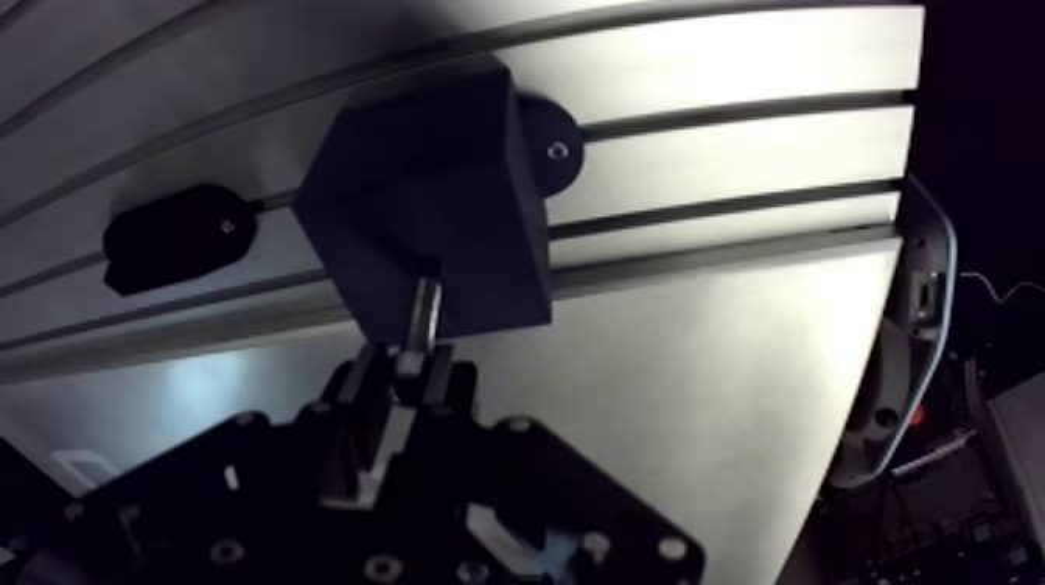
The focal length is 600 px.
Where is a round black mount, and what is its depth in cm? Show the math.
Location: (548, 142)
Endpoints: (543, 96), (566, 187)
Size in pixels = √((566 − 543)² + (187 − 96)²) = 94 px
Real size ≈ 3.9 cm
Distance from the camera = focal length × real size ÷ size in pixels = 600 × 3.9 ÷ 94 = 24.9 cm
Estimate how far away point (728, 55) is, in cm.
21.4
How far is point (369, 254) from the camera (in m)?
0.202
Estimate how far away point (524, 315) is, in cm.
22.0
